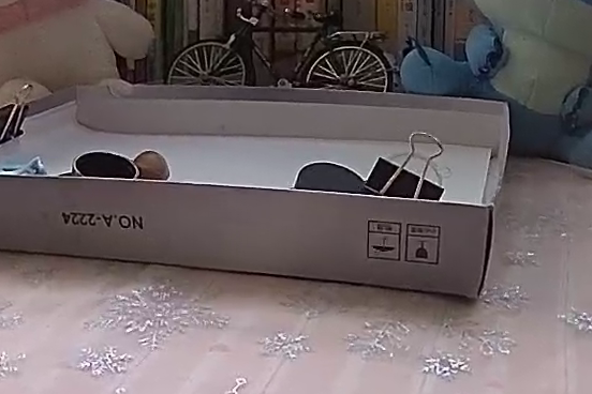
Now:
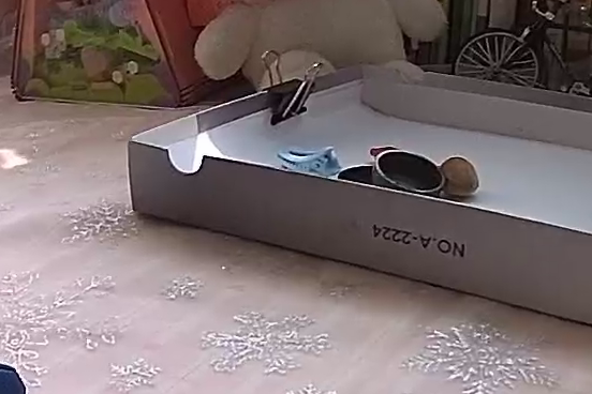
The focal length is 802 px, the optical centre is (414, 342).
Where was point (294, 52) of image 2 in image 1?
[12, 82]
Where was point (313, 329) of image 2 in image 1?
[11, 309]
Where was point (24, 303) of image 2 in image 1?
out of view
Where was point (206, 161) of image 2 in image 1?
out of view
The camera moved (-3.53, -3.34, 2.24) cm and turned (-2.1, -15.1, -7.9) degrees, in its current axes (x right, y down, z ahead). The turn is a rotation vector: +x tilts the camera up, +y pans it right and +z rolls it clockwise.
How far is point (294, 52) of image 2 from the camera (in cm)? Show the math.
Match in image 1: (12, 82)
Lens distortion: too large to triangulate
Estimated depth ≈ 50.9 cm
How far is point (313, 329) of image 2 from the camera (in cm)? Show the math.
Match in image 1: (11, 309)
Lens distortion: too large to triangulate
Estimated depth ≈ 27.6 cm
